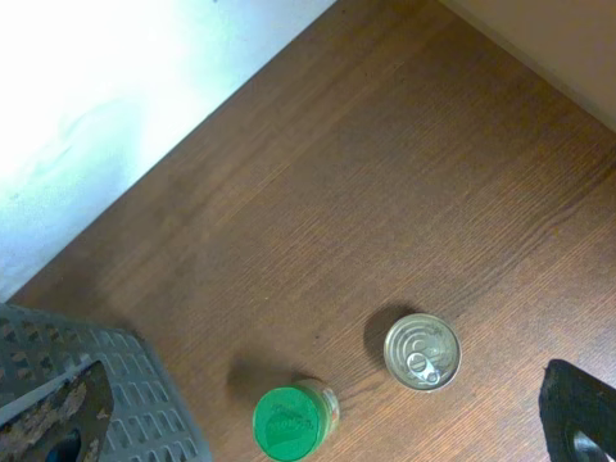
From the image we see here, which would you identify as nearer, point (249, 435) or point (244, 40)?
point (249, 435)

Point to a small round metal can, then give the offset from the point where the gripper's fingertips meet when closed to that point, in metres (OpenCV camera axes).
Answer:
[421, 352], offset (0.109, 0.087, 0.316)

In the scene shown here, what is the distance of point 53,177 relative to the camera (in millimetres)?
514

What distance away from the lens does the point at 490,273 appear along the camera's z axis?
0.439 metres

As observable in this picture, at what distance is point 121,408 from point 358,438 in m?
0.237

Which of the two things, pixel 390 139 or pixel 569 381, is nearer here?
pixel 569 381

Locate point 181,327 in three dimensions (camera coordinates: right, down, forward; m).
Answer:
(-0.157, 0.121, 0.529)

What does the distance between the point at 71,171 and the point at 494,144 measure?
50.9 cm

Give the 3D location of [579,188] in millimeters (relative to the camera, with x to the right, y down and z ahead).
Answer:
(294, -46, 433)

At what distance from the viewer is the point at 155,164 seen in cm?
60.3

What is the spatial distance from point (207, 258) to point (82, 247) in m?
0.201

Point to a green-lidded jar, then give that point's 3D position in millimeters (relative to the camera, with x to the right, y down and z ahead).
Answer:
(291, 421), at (-14, 174, 381)

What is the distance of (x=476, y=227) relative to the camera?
0.454 meters

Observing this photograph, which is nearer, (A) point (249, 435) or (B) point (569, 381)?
(B) point (569, 381)

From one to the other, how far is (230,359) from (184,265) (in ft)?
0.454

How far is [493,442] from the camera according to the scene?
40.1 cm

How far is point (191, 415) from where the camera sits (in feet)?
1.632

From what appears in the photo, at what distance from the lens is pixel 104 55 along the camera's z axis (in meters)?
0.440

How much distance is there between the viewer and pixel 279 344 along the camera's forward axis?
0.488 meters
